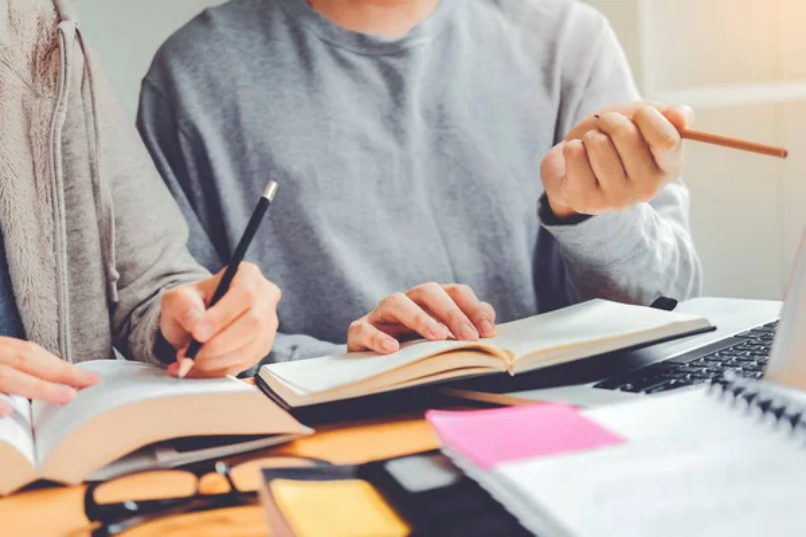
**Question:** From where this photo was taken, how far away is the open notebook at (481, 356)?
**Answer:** It's 0.729 metres away.

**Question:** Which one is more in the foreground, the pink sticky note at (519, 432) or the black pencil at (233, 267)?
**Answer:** The pink sticky note is nearer the lens.

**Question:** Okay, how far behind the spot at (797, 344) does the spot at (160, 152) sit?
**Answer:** Roughly 0.502 metres farther from the camera.

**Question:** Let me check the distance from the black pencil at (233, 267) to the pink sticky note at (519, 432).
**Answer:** 0.308 metres or so.

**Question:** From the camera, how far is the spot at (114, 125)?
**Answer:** About 1.019 metres from the camera.

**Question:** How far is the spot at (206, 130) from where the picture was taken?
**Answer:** The camera is 1.116 metres from the spot at (206, 130).

